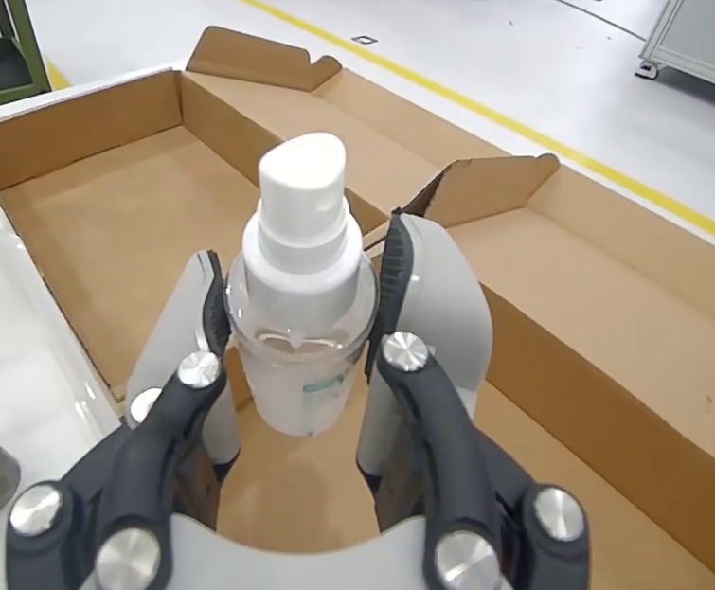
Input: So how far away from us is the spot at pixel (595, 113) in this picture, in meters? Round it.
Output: 1.83 meters from the camera.
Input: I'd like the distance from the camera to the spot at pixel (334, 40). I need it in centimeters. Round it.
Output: Estimated at 207 centimeters.
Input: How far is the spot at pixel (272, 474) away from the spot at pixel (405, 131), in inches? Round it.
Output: That's roughly 16 inches.
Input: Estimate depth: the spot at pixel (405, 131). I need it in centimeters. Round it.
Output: Roughly 53 centimeters.
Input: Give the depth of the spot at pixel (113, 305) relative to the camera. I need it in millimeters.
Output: Somewhere near 325 millimeters.
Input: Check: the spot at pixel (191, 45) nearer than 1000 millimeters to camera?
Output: No
